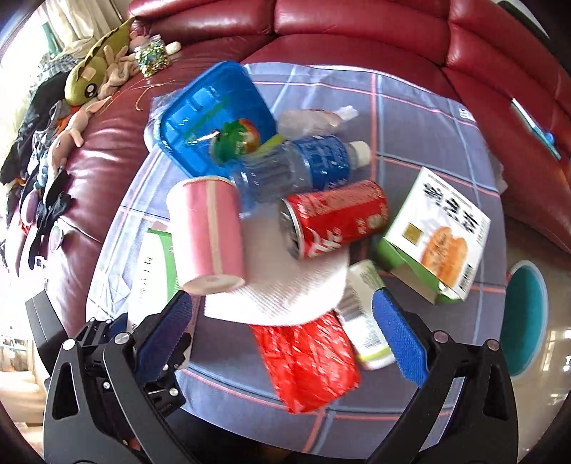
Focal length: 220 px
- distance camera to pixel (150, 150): 384 mm
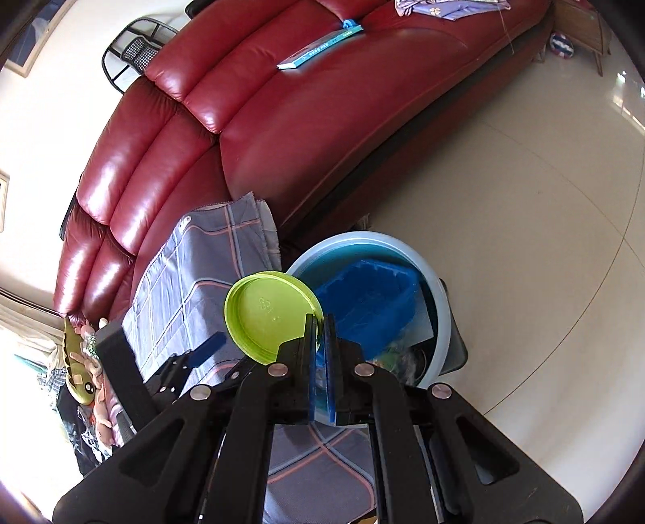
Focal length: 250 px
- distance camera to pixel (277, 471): 213 mm
